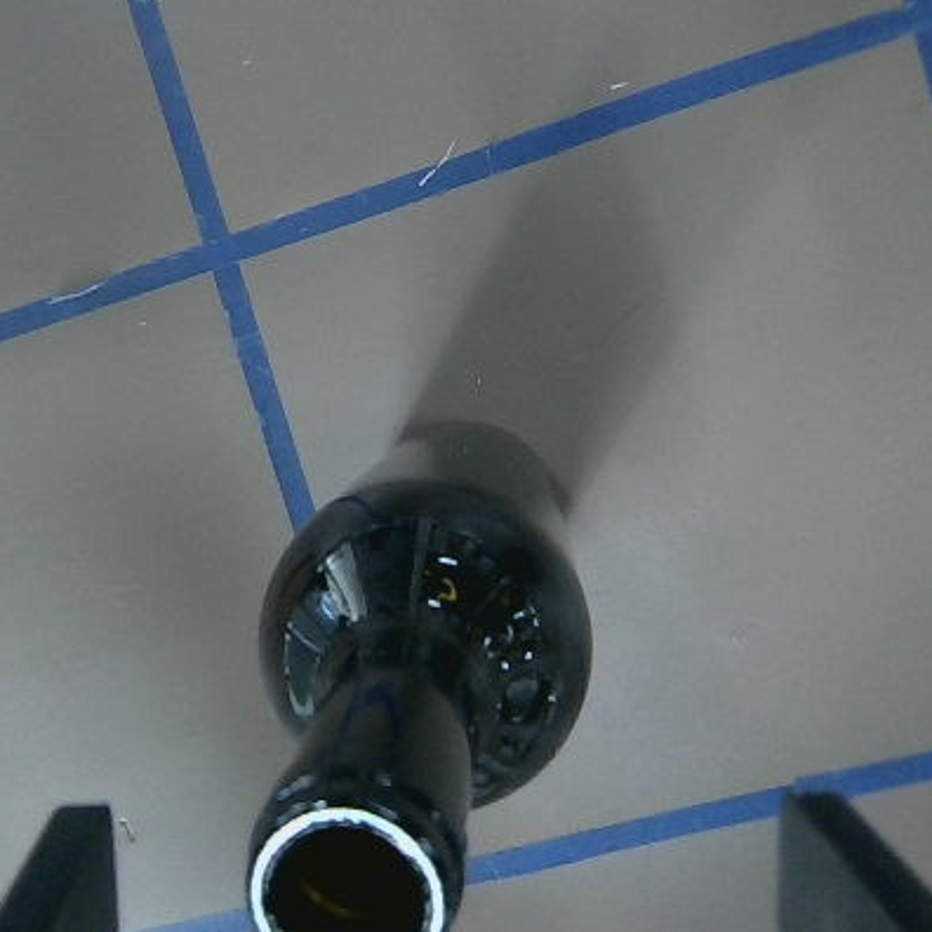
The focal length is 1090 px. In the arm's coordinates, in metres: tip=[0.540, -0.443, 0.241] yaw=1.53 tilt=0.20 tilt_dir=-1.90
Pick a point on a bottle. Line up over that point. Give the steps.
Bottle: at (422, 669)
Spot straight below the gripper: (445, 806)
Gap right in the image: about -0.009 m
Gap up in the image: about 0.009 m
Image right, in the arm's axes = (cos(yaw), sin(yaw)) = (cos(1.53), sin(1.53)) = (0.041, 0.999)
Image up, in the arm's axes = (-sin(yaw), cos(yaw)) = (-0.999, 0.041)
Move = gap right * image right + gap up * image up = -0.009 * (0.041, 0.999) + 0.009 * (-0.999, 0.041) = (-0.009, -0.009) m
Target = tip + move = (0.540, -0.443) + (-0.009, -0.009) = (0.531, -0.452) m
Length of the move = sqrt((-0.009)^2 + (-0.009)^2) = 0.013 m
Lined up already (within 0.02 m)? 0.013 < 0.02, so yes
